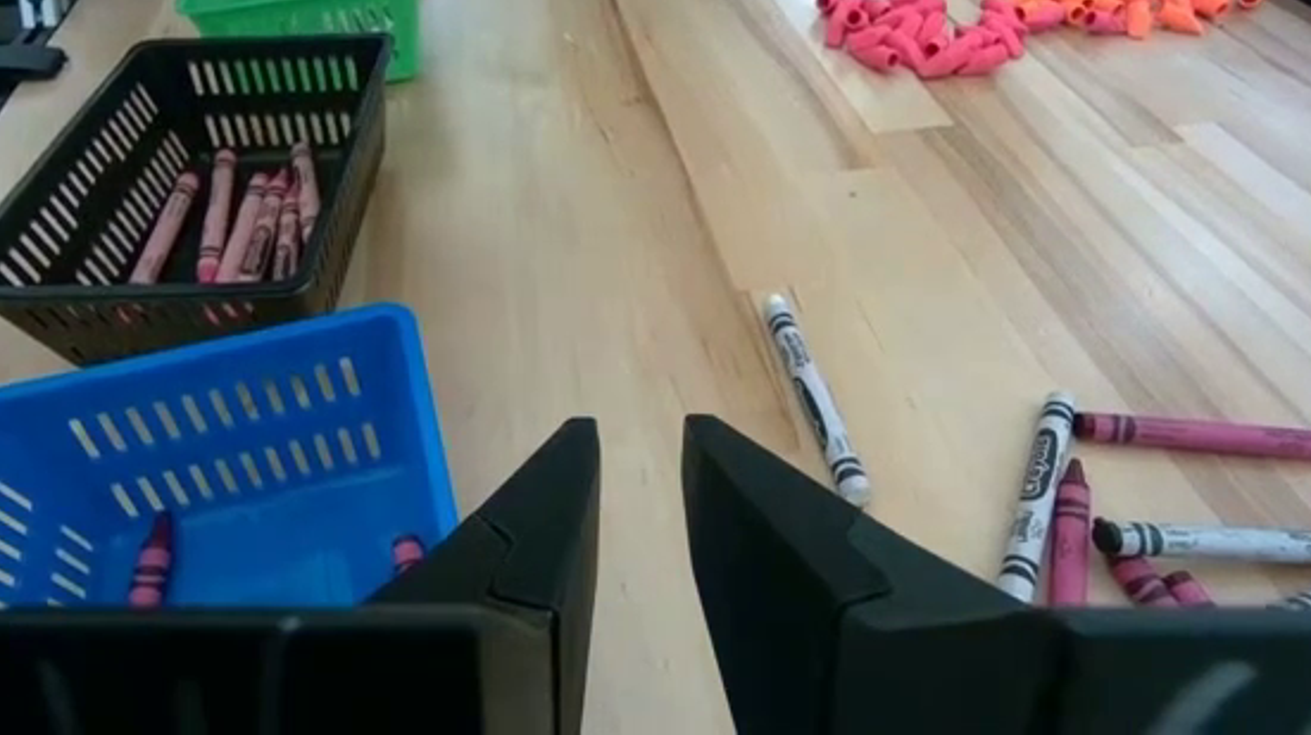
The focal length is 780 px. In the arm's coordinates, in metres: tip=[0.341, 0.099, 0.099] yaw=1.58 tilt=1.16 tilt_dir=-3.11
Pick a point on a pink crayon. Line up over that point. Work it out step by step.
Pink crayon: at (1307, 445)
Spot straight below the gripper: (638, 717)
Error right in the picture ≈ 0.205 m
Error up in the picture ≈ 0.073 m
Picture right, in the arm's axes = (cos(yaw), sin(yaw)) = (cos(1.58), sin(1.58)) = (-0.009, 1.000)
Picture up, in the arm's axes = (-sin(yaw), cos(yaw)) = (-1.000, -0.009)
Move = error right × picture right + error up × picture up = 0.205 × (-0.009, 1.000) + 0.073 × (-1.000, -0.009) = (-0.075, 0.204) m
Goal = tip + move = (0.341, 0.099) + (-0.075, 0.204) = (0.266, 0.303) m
Distance to move = √((-0.075)² + 0.204²) = 0.217 m
Lined up to begin with (within 0.02 m)? 0.217 ≥ 0.02, so no
